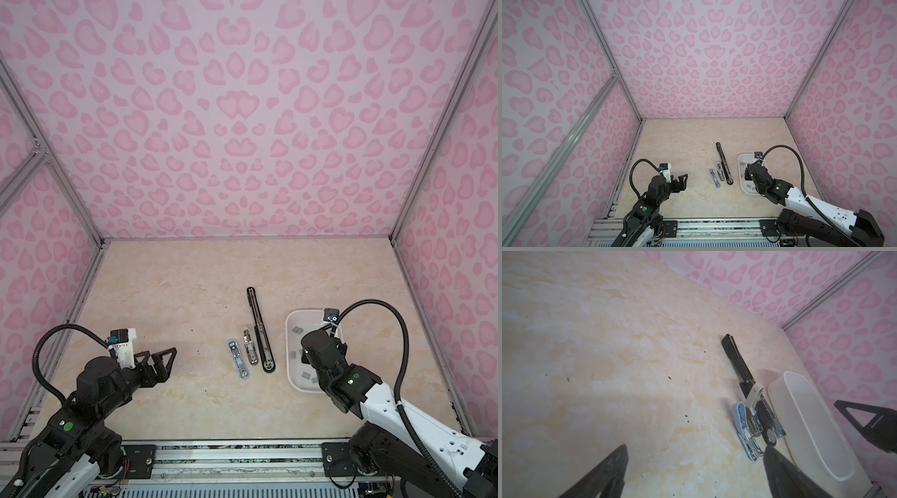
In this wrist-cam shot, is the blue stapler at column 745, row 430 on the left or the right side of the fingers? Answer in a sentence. The answer is right.
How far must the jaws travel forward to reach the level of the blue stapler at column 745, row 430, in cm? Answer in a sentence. The blue stapler at column 745, row 430 is 13.9 cm ahead.
